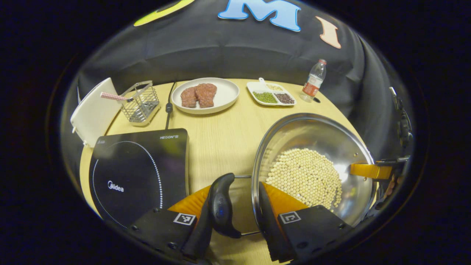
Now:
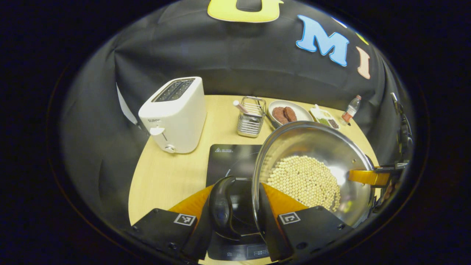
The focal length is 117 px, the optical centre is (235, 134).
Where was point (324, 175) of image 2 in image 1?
[325, 168]
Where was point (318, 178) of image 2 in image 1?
[319, 172]
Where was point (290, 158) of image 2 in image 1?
[291, 151]
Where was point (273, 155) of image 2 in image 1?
[274, 148]
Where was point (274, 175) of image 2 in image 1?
[274, 169]
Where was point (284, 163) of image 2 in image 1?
[285, 157]
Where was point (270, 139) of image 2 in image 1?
[271, 132]
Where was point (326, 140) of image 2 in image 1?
[327, 132]
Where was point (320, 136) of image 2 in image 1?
[320, 128]
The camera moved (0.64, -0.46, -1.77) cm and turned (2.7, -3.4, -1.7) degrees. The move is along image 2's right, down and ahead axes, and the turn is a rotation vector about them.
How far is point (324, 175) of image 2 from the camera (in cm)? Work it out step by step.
Same point in image 1: (325, 168)
Lens distortion: too large to triangulate
Estimated depth ≈ 18.8 cm
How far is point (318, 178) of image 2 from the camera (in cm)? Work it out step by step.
Same point in image 1: (319, 172)
Lens distortion: too large to triangulate
Estimated depth ≈ 18.4 cm
